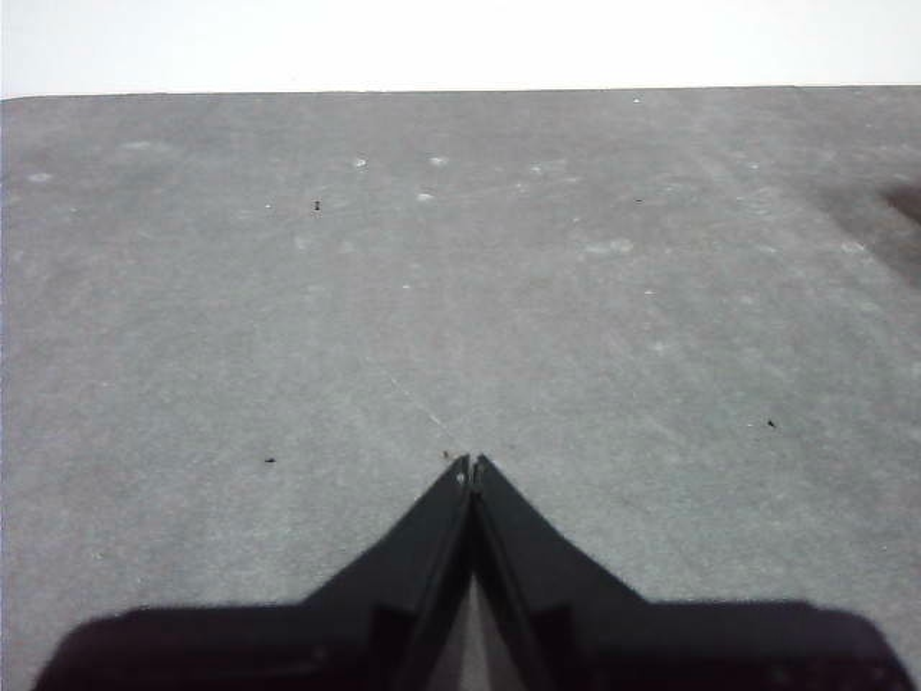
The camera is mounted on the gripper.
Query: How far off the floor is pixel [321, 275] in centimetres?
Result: 0.0 centimeters
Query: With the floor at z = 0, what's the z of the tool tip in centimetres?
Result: 10.1 centimeters
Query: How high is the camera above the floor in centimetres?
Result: 20.2 centimeters
